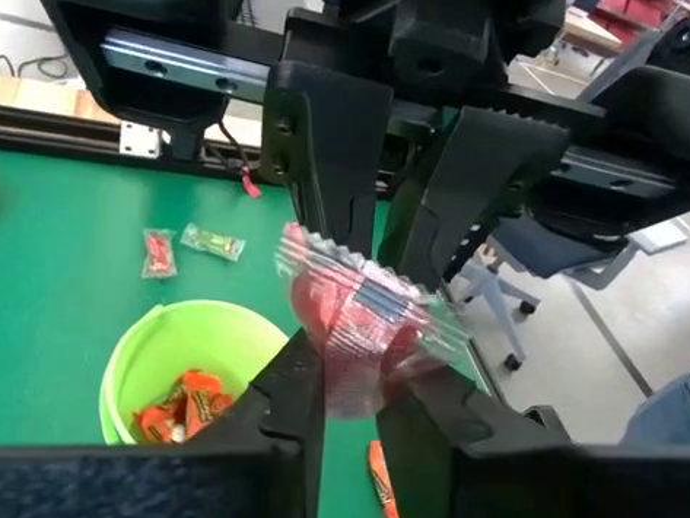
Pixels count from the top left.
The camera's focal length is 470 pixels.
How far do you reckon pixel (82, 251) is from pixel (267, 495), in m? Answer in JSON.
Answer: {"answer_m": 0.545}
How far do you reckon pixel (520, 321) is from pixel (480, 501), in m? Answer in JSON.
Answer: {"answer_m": 2.191}
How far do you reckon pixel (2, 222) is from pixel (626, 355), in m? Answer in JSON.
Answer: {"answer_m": 2.479}
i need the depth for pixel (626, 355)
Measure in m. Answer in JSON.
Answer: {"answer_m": 2.260}
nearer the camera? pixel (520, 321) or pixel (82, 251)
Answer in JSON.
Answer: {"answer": "pixel (82, 251)"}
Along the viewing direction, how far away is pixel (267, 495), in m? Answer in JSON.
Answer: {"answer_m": 0.036}
